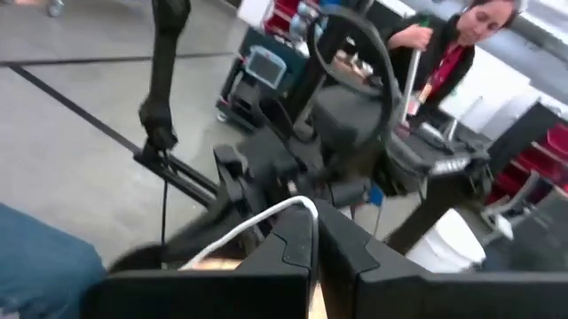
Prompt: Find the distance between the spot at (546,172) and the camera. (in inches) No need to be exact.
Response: 134 in

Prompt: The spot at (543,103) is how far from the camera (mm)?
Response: 3745 mm

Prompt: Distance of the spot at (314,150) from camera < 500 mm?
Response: Yes

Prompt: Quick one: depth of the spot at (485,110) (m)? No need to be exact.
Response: 4.06 m

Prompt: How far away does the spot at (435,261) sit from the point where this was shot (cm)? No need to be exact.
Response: 169 cm

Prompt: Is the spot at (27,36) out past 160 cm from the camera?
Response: Yes

